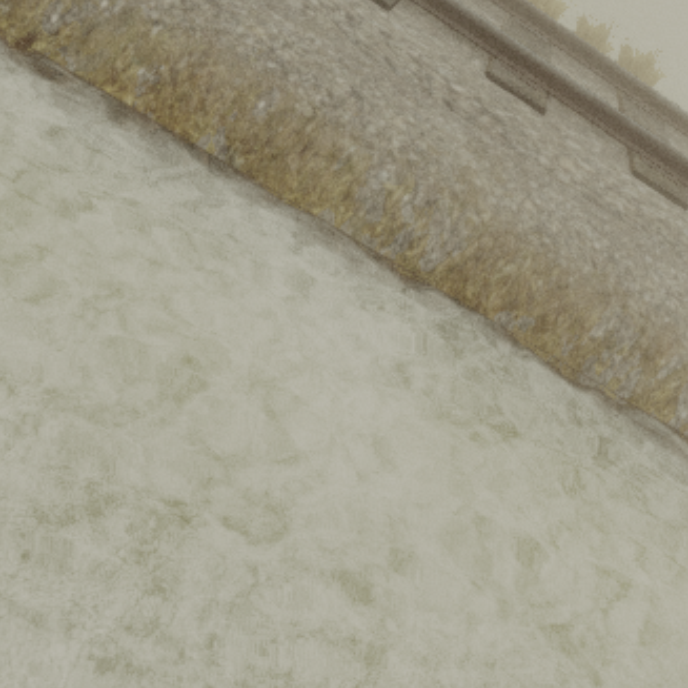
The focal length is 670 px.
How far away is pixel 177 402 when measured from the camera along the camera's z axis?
11.7ft

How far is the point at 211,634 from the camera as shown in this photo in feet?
9.69

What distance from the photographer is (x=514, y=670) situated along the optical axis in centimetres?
340

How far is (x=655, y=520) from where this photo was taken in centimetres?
428

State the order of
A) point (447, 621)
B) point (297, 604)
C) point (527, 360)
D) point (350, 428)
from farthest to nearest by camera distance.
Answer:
point (527, 360) → point (350, 428) → point (447, 621) → point (297, 604)

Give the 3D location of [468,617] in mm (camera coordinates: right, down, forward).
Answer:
(653, 1374, 3484)

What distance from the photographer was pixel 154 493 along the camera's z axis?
3231 millimetres

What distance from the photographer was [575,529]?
13.6 feet

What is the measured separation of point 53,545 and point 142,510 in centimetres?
36

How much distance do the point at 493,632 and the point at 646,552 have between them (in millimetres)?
1404

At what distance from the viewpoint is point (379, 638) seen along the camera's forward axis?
10.6 ft

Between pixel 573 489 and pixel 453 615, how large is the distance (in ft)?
4.15

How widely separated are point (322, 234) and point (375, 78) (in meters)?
1.18

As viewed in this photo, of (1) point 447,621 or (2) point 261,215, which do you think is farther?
(2) point 261,215

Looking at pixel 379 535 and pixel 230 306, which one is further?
pixel 230 306

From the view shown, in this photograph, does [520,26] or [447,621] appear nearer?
[447,621]

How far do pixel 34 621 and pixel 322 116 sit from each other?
285cm

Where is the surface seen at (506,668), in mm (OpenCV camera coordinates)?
(824, 1591, 3394)

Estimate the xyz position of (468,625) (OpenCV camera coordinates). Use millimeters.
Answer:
(647, 1403, 3453)

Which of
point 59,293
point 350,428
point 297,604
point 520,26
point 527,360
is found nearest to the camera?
point 297,604

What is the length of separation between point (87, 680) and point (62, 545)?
0.52m

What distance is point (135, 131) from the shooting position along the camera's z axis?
396 centimetres

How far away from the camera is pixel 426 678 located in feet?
10.5
